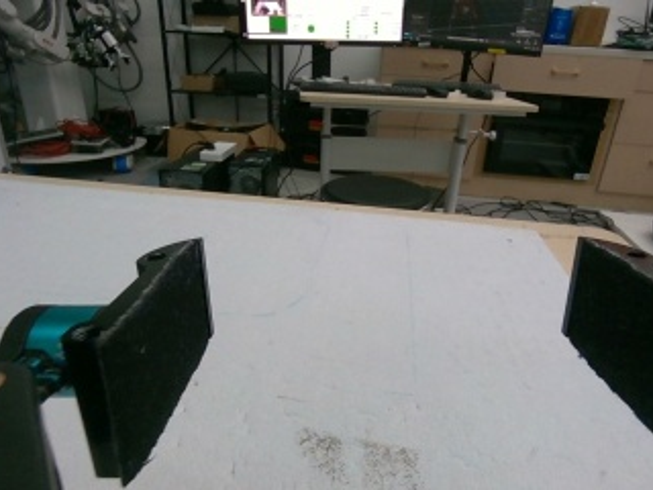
(1) The spot at pixel (209,47) closer than the spot at pixel (592,470)?
Solution: No
(2) The spot at pixel (29,172) closer than the spot at pixel (288,354)?
Solution: No
(3) The spot at pixel (13,164) closer than the spot at pixel (33,270)?
Solution: No
